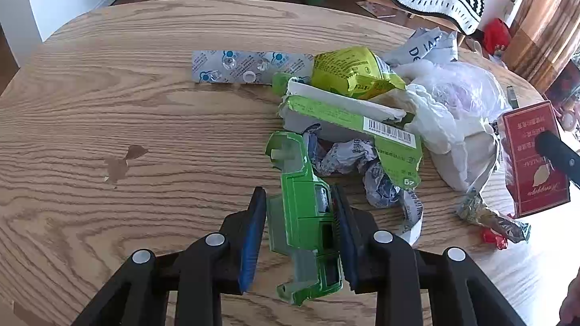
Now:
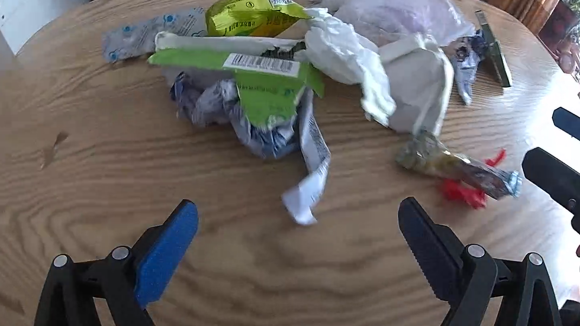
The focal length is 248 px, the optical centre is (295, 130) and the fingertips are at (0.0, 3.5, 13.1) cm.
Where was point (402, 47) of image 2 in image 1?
[471, 129]
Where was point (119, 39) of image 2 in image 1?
[217, 61]
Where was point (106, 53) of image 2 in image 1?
[197, 71]
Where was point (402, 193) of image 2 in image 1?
[455, 236]
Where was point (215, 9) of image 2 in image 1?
[329, 63]
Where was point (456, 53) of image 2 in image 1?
[493, 124]
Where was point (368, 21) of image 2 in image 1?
[438, 94]
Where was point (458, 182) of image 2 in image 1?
[489, 230]
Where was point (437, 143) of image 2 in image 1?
[482, 201]
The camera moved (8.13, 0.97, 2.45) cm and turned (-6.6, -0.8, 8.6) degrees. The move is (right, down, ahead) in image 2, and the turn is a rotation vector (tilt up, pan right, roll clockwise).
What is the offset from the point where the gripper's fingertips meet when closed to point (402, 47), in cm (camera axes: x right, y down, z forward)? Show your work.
Same point in image 1: (471, 129)
Lens distortion: too large to triangulate
Depth ≈ 14.7 cm
Right of the camera ≈ 7.1 cm
Down from the camera ≈ -5.5 cm
Offset = (right, down, depth) - fingertips = (7.1, -5.5, 14.7) - (0.0, 3.5, 13.1) = (7.1, -9.0, 1.6) cm
Between the fingers? no
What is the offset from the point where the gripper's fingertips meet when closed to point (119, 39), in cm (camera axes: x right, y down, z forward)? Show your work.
Same point in image 1: (217, 61)
Lens distortion: too large to triangulate
Depth ≈ 16.9 cm
Right of the camera ≈ -15.8 cm
Down from the camera ≈ -8.2 cm
Offset = (right, down, depth) - fingertips = (-15.8, -8.2, 16.9) - (0.0, 3.5, 13.1) = (-15.8, -11.7, 3.8) cm
Between the fingers? no
